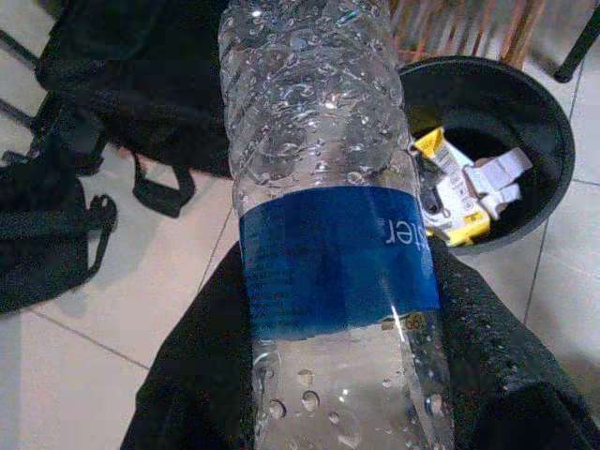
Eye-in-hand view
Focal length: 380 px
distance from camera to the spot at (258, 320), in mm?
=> 74 millimeters
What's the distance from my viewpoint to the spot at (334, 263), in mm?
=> 69 millimeters
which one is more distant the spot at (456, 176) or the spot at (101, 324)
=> the spot at (101, 324)
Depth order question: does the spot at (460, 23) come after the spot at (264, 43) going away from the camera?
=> yep
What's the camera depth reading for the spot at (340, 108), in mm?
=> 84 millimeters
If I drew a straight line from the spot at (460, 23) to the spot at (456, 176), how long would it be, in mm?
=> 350 millimeters
